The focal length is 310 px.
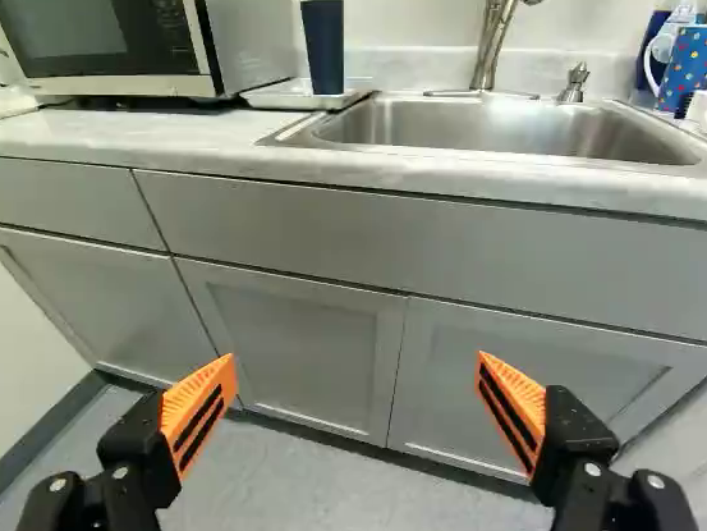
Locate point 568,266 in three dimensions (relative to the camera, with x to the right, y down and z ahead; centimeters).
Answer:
(27.2, 0.2, 38.6)

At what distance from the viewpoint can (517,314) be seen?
44.8cm

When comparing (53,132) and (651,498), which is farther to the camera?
(53,132)

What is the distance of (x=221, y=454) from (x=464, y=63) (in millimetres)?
1212

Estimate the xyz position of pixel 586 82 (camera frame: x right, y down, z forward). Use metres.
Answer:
(0.524, -0.411, 0.715)

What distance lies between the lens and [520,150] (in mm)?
701

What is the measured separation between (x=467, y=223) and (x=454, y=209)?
2.5 centimetres

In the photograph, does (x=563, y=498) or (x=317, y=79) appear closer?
(x=563, y=498)

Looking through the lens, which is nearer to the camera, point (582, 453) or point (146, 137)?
point (582, 453)

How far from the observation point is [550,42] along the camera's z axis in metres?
0.713

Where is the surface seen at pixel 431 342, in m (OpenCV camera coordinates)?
(0.136, 0.135, 0.522)

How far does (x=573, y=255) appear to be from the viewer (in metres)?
0.376

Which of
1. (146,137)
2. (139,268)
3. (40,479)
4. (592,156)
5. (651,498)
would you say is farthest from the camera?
(40,479)

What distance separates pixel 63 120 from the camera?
0.568 m

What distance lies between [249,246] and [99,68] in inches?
17.33

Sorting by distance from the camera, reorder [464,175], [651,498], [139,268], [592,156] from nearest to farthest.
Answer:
1. [651,498]
2. [464,175]
3. [139,268]
4. [592,156]

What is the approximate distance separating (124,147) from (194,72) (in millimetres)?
183

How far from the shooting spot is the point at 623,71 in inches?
27.12

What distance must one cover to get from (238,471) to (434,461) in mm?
557

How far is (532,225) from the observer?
0.370 metres

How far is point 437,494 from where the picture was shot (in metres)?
0.765

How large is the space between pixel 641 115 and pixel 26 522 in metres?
0.884

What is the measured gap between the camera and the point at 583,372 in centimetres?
47.8
